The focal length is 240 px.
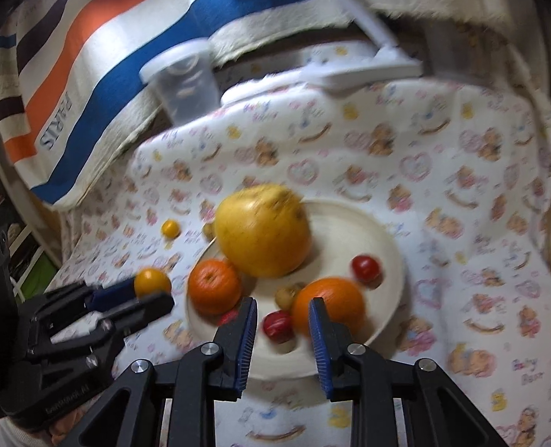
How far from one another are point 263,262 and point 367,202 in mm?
154

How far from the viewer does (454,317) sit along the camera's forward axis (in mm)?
144

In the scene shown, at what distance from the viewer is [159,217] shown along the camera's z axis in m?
0.39

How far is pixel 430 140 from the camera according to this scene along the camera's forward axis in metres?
0.20

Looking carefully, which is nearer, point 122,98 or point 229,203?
point 229,203

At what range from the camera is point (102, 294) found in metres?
0.13

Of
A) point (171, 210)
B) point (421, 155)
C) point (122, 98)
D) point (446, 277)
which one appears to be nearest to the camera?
point (446, 277)

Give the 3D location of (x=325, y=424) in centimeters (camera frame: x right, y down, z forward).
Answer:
(3.2, 13.0, 11.0)

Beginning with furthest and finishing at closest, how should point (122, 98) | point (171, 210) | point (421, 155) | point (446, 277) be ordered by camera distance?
point (171, 210) > point (122, 98) > point (421, 155) > point (446, 277)

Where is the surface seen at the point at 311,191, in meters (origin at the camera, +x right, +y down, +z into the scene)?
(0.044, -0.039, 0.288)

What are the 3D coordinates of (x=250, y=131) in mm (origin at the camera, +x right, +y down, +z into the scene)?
(-29, -107, 259)

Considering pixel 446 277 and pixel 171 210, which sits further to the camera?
pixel 171 210

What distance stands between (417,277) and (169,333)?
0.24 meters

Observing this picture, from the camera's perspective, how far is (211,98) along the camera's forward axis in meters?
0.28

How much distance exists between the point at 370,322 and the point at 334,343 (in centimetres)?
9.0

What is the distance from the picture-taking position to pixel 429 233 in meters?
0.23

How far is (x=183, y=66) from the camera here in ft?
0.77

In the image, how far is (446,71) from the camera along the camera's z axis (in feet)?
0.57

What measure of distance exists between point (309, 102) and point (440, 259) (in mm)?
212

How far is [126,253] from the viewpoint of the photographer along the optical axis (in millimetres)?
359

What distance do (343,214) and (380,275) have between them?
0.08 metres

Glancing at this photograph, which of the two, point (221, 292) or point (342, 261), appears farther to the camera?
point (342, 261)

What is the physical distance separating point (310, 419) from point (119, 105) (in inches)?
16.51
